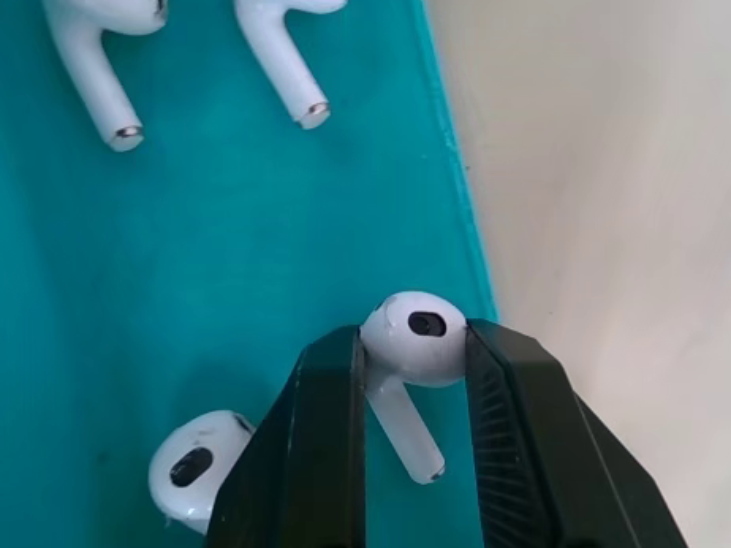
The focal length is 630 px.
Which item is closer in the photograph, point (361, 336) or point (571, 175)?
point (361, 336)

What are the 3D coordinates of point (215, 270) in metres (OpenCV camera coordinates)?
(-0.028, -0.001, 0.118)

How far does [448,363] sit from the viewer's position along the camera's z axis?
0.309 ft

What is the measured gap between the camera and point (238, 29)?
0.124 m

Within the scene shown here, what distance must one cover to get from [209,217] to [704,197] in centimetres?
11.2

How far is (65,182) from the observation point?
0.373 feet

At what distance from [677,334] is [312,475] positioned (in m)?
0.111

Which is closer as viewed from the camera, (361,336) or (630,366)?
(361,336)

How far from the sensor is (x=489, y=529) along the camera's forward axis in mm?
78

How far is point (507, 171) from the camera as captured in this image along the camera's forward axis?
137mm

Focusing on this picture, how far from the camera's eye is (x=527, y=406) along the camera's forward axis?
6.8 centimetres

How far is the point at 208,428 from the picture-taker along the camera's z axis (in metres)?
0.103

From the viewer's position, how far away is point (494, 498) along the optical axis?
0.246 ft

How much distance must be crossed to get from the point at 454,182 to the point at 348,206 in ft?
0.073

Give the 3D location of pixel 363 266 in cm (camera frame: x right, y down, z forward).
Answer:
(0.0, -0.1, 12.2)

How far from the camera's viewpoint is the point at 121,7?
10.8 cm

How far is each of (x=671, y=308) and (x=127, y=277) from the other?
0.117 m

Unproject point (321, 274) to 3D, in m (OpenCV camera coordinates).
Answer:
(-0.008, 0.000, 0.120)

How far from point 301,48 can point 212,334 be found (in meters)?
0.058

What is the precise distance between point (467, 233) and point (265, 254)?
40mm
